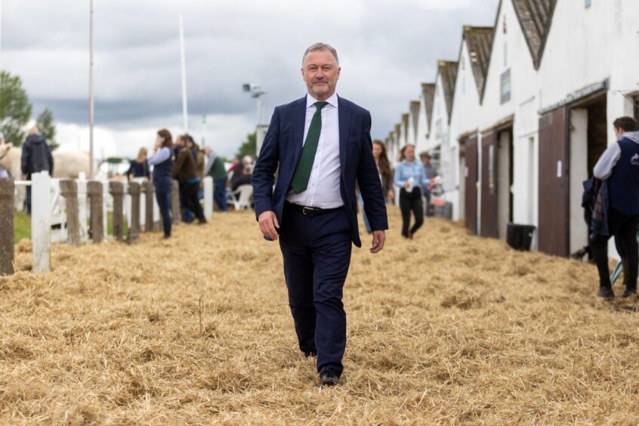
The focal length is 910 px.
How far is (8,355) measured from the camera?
5738mm

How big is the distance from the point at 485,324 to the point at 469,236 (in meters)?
12.3

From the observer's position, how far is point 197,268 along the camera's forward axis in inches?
435

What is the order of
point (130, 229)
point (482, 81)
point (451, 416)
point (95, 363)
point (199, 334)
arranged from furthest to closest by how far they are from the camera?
point (482, 81) > point (130, 229) > point (199, 334) > point (95, 363) > point (451, 416)

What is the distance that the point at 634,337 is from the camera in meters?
6.70

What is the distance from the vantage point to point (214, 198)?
28.2 meters

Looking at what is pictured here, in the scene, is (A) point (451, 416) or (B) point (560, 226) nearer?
(A) point (451, 416)

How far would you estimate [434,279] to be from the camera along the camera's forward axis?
10.3 metres

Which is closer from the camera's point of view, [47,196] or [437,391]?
[437,391]

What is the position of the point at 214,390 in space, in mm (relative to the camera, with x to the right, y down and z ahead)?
(-576, 972, 4988)

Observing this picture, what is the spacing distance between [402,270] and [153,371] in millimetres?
6243

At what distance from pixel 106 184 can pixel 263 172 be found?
10405 mm

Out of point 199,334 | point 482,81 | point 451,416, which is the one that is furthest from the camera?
point 482,81

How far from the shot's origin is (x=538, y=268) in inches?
475

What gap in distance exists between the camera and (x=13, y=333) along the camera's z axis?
6.36 metres

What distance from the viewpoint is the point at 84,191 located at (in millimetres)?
13852

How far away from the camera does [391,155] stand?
6612 centimetres

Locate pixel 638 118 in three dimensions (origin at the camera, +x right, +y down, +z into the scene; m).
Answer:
(3.93, -1.16, 11.23)

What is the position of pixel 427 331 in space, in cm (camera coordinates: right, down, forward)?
(82, 90, 688)

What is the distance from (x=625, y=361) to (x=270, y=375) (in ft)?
7.67

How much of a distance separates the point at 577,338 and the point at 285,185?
274 centimetres

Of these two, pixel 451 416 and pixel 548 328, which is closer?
pixel 451 416

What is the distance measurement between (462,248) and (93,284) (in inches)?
282
